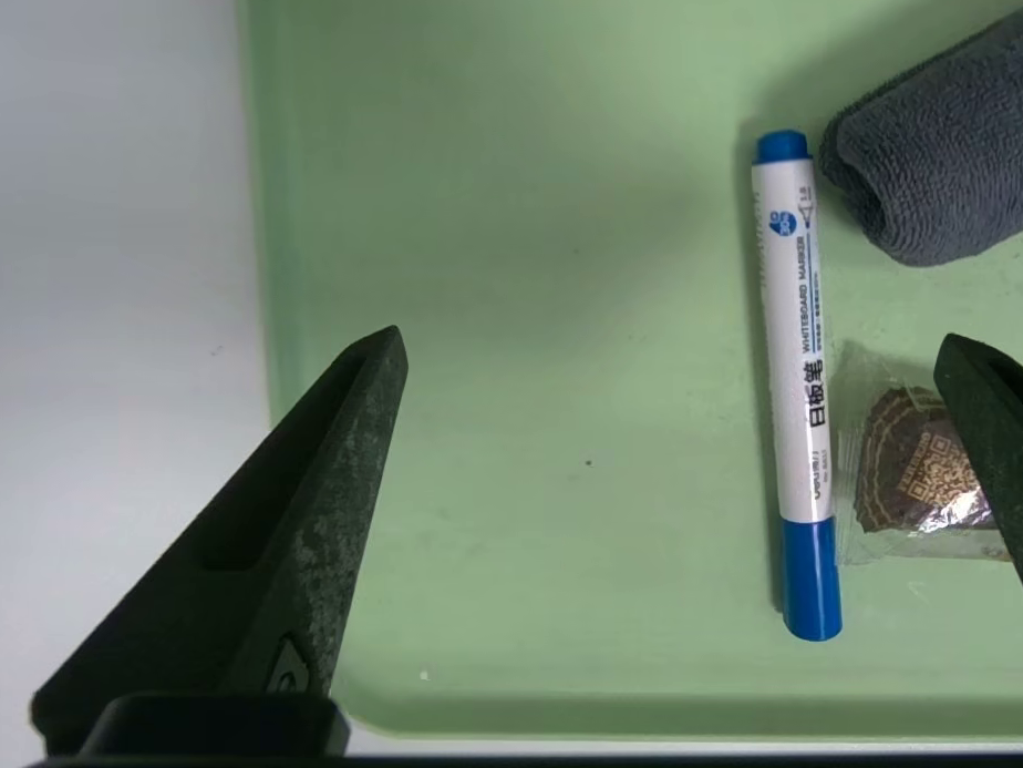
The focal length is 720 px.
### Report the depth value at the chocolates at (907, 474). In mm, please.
188mm

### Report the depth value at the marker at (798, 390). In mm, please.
196mm

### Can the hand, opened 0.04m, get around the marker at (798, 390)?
Yes

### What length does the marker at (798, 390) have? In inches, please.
6in

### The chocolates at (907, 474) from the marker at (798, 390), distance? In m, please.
0.04m

